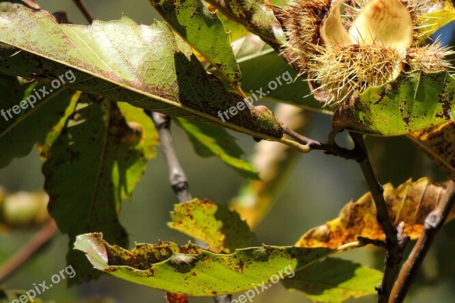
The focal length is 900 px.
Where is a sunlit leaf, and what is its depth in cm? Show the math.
Location: (197, 264)
Endpoints: (74, 246), (332, 252)
Size in pixels = √((332 - 74)² + (252 - 246)²) = 258 px
Real size ≈ 10.9 cm
Distance from the camera = focal length × real size / size in pixels = 900 × 10.9 / 258 = 38.0 cm
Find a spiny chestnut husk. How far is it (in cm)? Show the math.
Location: (357, 37)
Endpoints: (286, 34), (454, 52)
Size in pixels = √((454 - 286)² + (52 - 34)²) = 169 px
Real size ≈ 7.2 cm
Distance from the camera = focal length × real size / size in pixels = 900 × 7.2 / 169 = 38.3 cm
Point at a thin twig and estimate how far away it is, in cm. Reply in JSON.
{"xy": [180, 183], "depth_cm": 48.6}
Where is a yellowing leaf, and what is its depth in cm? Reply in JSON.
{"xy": [365, 213], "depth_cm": 44.3}
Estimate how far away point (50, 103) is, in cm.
47.0
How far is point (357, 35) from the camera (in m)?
0.39
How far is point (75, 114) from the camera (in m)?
0.49
